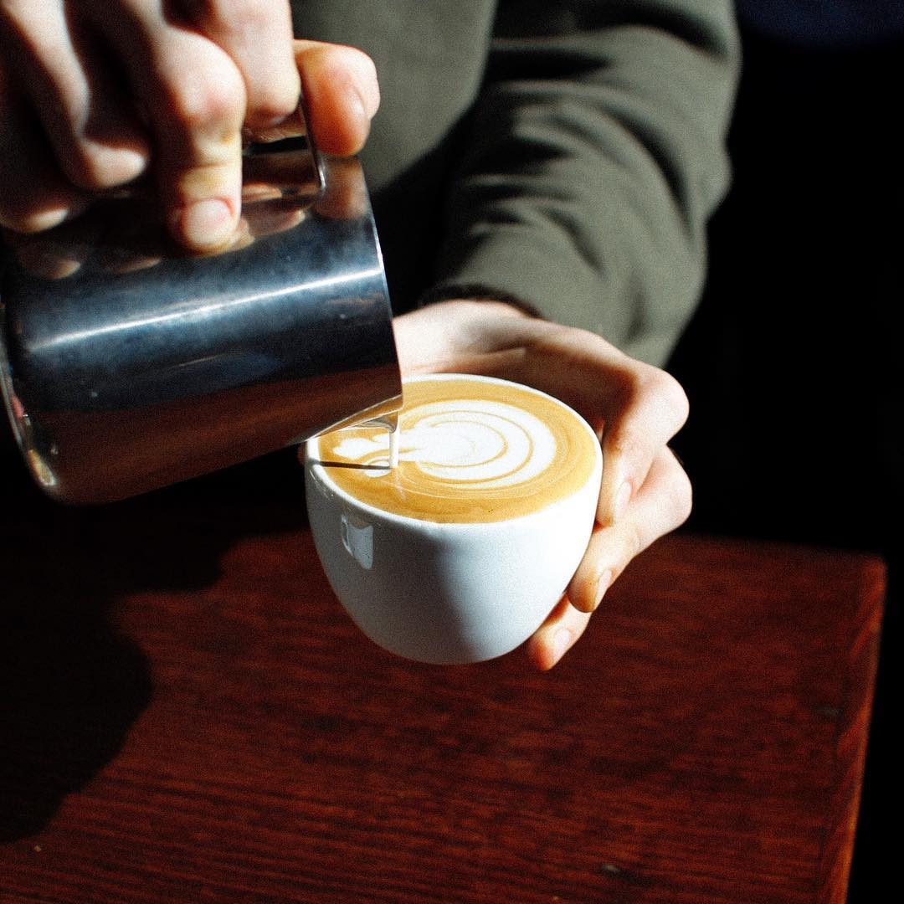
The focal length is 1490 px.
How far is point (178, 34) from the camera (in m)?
0.402
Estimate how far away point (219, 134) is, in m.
0.413
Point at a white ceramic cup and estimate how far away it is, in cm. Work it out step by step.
Location: (449, 562)
Edges: (324, 567), (584, 552)
Size in the image = sqrt((584 - 324)^2 + (567 - 552)^2) = 260 px
Actual size ≈ 8.4 cm
Distance = focal length * actual size / size in the image = 1490 * 8.4 / 260 = 48.1 cm
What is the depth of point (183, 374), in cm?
43.5
